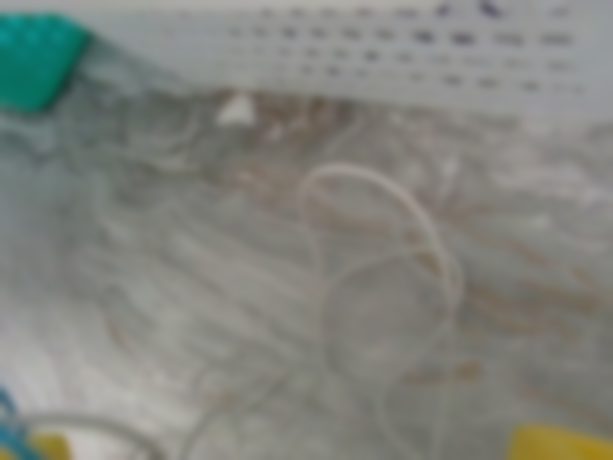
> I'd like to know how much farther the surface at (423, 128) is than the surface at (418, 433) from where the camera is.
4.2 cm
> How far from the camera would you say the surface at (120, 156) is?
27.0 cm
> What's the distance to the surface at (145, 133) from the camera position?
26.9 cm
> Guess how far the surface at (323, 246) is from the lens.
19.8 cm
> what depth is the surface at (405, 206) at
19.1 cm
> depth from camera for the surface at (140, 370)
21.1 cm
